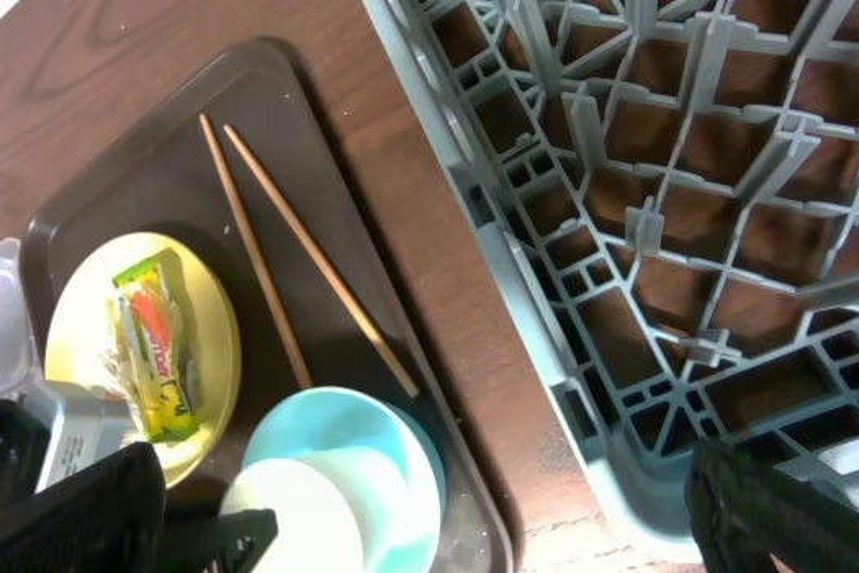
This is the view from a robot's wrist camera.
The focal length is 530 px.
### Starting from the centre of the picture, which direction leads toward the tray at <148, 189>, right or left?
left

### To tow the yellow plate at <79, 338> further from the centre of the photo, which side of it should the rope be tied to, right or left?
left

